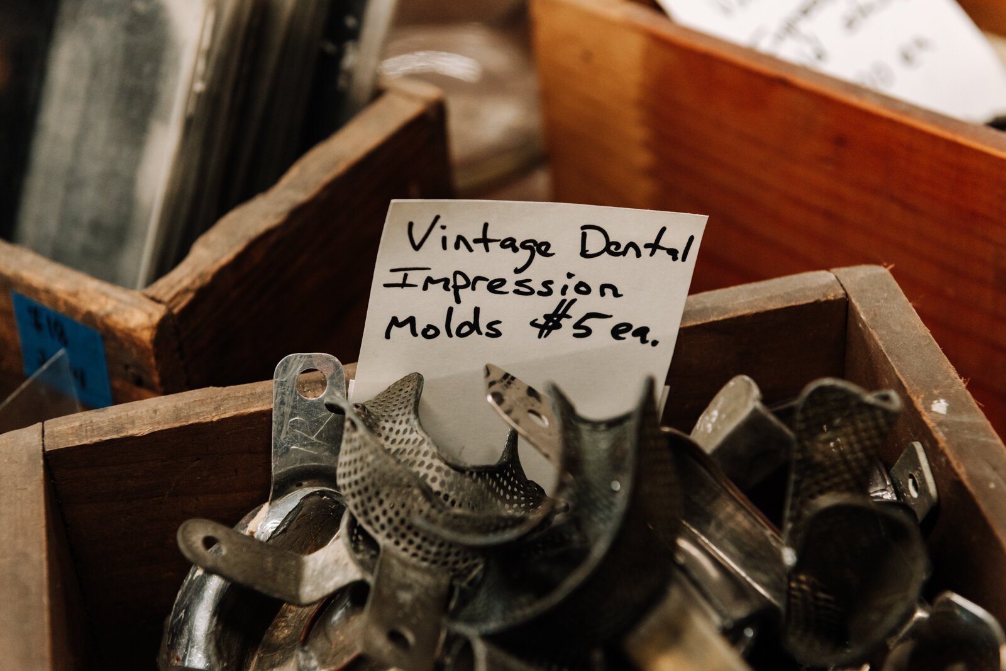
<question>What's the depth of the weathered wood plank at pixel (x=306, y=246) in this frame, in centimetres? No need to be exact.</question>
<answer>49</answer>
<question>What distance is the blue price tag at pixel (x=58, y=337) from the camera at, in centimetres? No need to be exact.</question>
<answer>47</answer>
<question>I want to know how far the paper tag at pixel (x=523, y=306) is from the camera. Answer in centimetres. No need to be exact.</question>
<answer>39</answer>
<question>Along the viewing direction, how far away is the spot at (x=811, y=439), in centimetres? No need to be exact.</question>
<answer>34</answer>
<question>distance from camera to the spot at (x=646, y=316), in centimetres? No need to be exact.</question>
<answer>39</answer>
<question>If I'm looking through this camera, how far away is the spot at (x=722, y=5), in centimetres? No need to be exact.</question>
<answer>55</answer>
